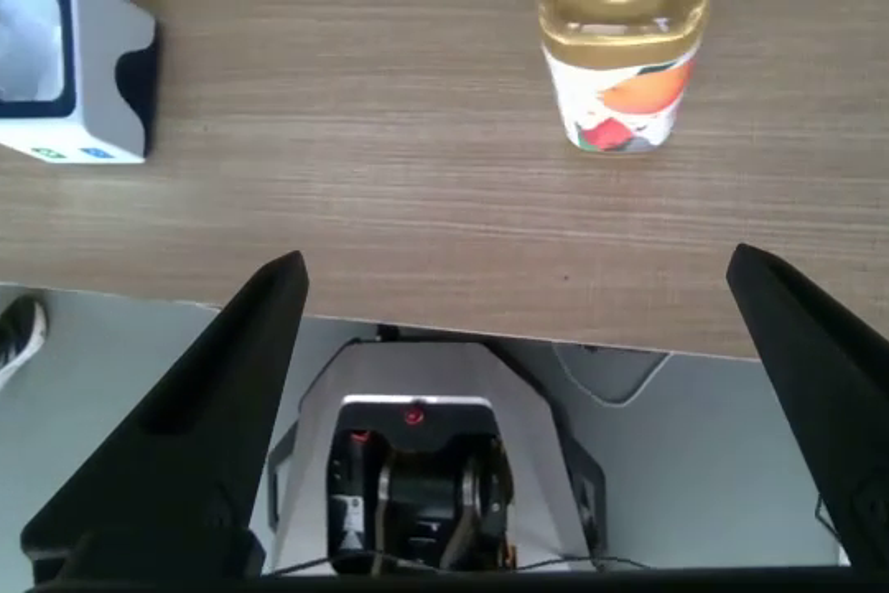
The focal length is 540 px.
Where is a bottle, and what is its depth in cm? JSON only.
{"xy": [621, 43], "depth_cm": 18.1}
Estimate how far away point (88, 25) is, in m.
0.352
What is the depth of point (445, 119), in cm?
34.9
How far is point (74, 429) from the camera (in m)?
1.340
